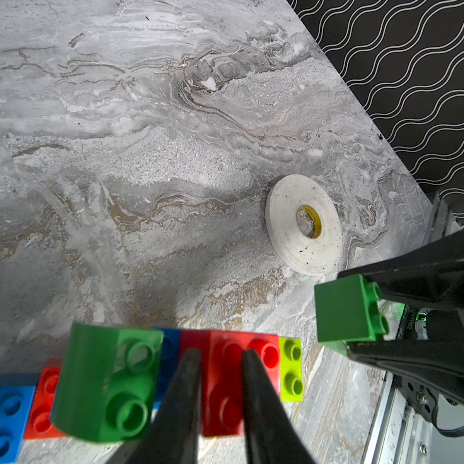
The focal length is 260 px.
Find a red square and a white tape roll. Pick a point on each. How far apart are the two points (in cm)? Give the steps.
Red square: pixel (40, 429), depth ≈ 13.7 cm
White tape roll: pixel (311, 255), depth ≈ 30.8 cm
Gap in the image plane ≈ 21.0 cm
Depth gap = 30.8 - 13.7 = 17.1 cm
Total distance = sqrt(gap in the image plane^2 + depth gap^2) = sqrt(21.0^2 + 17.1^2) = 27.1 cm
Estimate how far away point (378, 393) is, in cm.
30.8
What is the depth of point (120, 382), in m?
0.09
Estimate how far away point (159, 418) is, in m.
0.06
